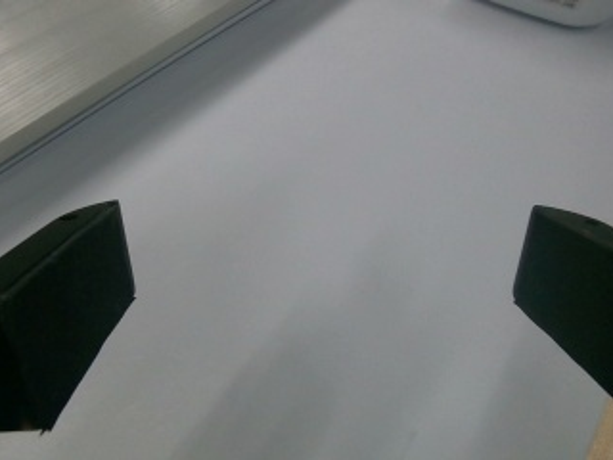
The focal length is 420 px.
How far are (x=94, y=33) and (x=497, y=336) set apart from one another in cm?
26.6

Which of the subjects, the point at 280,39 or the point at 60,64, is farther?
the point at 280,39

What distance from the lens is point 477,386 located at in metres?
0.143

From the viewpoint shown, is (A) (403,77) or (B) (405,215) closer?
(B) (405,215)

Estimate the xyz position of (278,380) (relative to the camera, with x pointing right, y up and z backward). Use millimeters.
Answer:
(-10, -52, -144)

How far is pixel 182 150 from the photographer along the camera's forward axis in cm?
20.8

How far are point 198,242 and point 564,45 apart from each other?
0.249 metres

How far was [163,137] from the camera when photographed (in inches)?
8.42

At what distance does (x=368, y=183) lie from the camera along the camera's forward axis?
0.640 feet

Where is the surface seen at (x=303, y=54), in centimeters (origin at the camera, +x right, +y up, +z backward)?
(-0.2, 10.6, -25.2)

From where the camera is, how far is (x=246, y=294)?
16.3cm

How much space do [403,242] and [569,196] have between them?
0.082 metres

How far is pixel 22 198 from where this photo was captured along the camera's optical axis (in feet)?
0.629

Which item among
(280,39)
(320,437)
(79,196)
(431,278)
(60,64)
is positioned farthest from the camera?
(280,39)

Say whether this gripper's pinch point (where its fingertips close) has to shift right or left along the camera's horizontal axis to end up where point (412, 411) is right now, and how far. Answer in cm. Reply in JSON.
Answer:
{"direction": "right", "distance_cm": 2.9}

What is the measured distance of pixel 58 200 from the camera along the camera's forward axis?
0.190 m

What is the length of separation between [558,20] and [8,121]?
12.85 inches

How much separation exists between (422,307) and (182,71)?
19.0cm

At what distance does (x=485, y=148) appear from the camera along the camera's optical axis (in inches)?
8.17

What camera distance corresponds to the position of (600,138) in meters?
0.211

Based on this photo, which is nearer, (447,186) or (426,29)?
(447,186)

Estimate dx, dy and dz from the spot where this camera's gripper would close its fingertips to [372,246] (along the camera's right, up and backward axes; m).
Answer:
(0.021, -0.005, -0.064)

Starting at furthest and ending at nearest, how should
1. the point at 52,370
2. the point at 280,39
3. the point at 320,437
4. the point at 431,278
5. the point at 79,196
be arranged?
1. the point at 280,39
2. the point at 79,196
3. the point at 431,278
4. the point at 320,437
5. the point at 52,370

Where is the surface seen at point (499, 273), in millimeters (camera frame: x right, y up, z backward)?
(77, -17, -168)

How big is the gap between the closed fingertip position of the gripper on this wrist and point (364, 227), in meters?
0.072

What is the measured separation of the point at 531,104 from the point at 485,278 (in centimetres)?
11.6

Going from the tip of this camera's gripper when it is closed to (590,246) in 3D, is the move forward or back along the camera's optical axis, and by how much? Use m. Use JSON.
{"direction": "back", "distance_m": 0.046}
